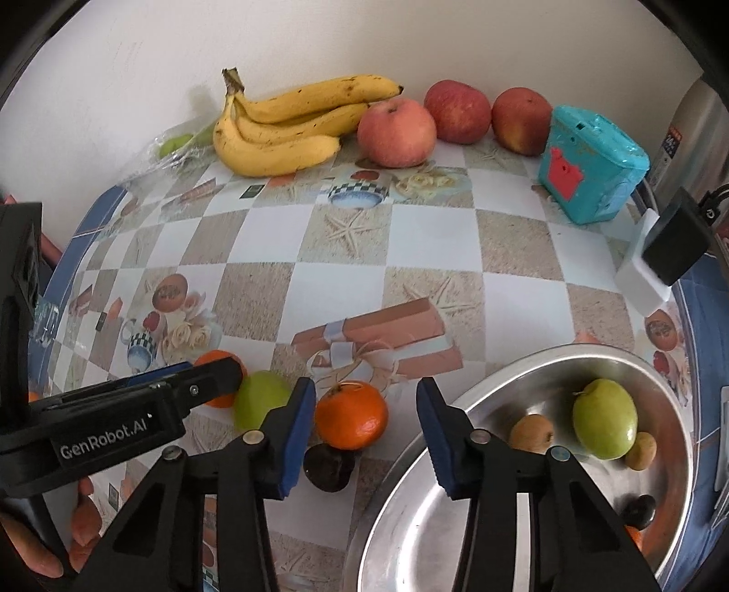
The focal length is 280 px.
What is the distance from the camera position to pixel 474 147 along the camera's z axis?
241 millimetres

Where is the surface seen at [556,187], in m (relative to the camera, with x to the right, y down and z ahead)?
(0.170, -0.111, 0.185)

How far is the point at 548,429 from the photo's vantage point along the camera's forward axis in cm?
10.9

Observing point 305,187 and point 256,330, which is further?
point 305,187

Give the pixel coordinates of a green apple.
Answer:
(603,421)

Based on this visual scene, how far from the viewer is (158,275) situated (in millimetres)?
227

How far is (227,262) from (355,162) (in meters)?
0.154

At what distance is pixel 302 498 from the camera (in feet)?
0.434

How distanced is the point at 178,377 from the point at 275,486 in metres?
0.074

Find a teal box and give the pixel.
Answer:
[590,164]

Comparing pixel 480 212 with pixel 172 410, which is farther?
pixel 480 212

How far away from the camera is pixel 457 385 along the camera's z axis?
148 mm

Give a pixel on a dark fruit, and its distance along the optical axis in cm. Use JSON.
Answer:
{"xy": [328, 467], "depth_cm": 12.3}

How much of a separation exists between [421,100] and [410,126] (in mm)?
147

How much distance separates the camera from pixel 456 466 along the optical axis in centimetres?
6.7

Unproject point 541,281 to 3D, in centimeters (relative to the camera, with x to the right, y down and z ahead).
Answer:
(12.3, -2.2, 16.5)

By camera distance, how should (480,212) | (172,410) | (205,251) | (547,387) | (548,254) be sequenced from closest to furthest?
(172,410)
(547,387)
(548,254)
(480,212)
(205,251)

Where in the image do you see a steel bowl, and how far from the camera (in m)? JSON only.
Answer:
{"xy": [410, 523], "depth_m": 0.113}

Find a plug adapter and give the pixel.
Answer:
(660,254)

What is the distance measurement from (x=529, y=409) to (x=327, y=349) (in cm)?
12.4

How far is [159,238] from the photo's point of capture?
25.2 centimetres

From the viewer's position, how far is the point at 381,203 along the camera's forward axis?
21.3 cm

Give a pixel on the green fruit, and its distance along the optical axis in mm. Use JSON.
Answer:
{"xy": [259, 399], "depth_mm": 130}
